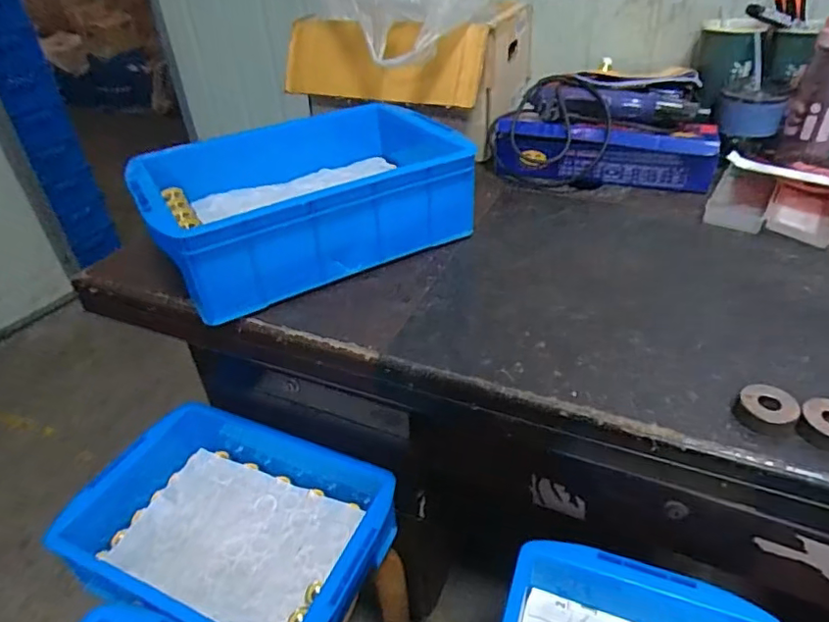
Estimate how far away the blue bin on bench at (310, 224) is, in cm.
68.0
